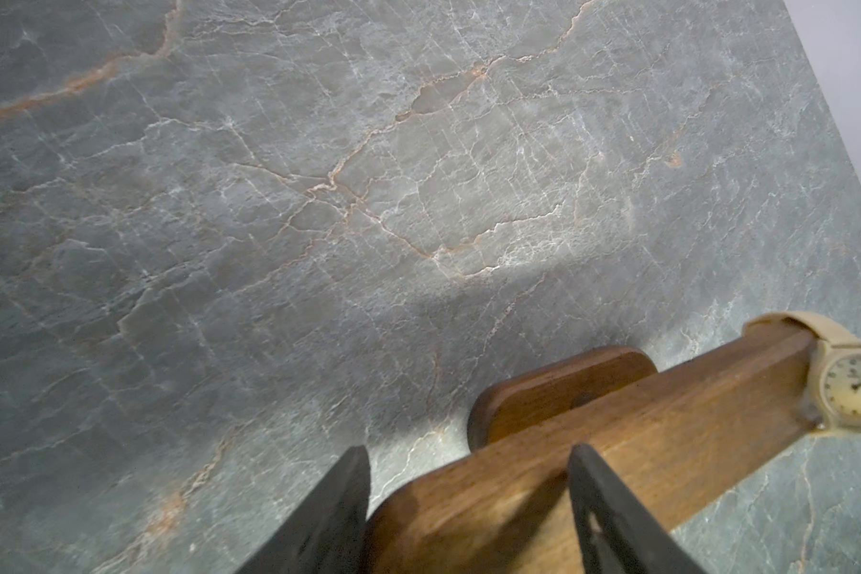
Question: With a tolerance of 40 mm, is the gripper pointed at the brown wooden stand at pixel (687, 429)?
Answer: no

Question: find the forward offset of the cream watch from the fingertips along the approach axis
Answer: Something like 39 mm.

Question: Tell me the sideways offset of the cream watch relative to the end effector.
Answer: Close to 156 mm right.

